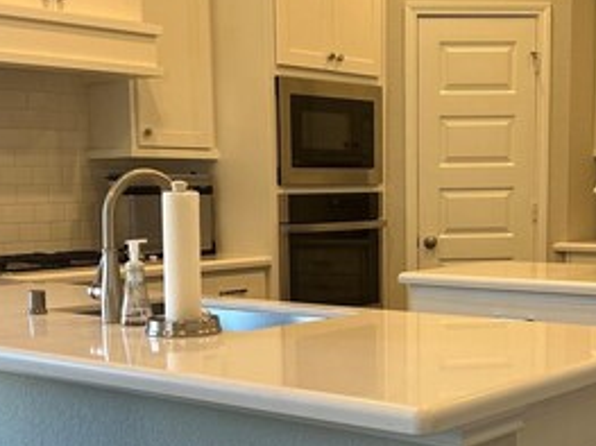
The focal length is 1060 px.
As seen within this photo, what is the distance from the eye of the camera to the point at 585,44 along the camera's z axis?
5.63 m

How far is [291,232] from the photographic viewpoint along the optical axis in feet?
15.5

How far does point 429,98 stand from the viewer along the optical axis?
5.46m

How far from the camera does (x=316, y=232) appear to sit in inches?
191

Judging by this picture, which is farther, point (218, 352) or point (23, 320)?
point (23, 320)

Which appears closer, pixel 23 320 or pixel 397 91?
pixel 23 320

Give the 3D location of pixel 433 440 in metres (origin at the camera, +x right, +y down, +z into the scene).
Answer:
(0.21, 0.33, 1.60)

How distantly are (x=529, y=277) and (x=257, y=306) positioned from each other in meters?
1.08

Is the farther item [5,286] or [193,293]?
[5,286]

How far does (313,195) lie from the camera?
4.85 metres

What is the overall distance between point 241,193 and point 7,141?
101cm

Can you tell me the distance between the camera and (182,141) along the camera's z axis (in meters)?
4.72

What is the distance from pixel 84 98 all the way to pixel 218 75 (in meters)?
0.60

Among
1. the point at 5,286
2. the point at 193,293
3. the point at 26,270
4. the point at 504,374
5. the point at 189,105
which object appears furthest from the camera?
the point at 189,105

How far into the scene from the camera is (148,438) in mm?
2070

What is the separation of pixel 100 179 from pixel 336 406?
339 cm

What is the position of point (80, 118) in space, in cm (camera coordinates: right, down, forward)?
(-93, -44, 468)

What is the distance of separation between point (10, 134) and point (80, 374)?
2739 mm

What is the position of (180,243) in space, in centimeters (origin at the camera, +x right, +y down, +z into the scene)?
(-23, 4, 207)

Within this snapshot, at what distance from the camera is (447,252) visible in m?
5.44

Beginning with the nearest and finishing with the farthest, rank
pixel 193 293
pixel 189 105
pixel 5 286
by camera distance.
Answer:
pixel 193 293, pixel 5 286, pixel 189 105

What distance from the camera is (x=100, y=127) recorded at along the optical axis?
4647mm

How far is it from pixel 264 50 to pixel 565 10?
1.76 m
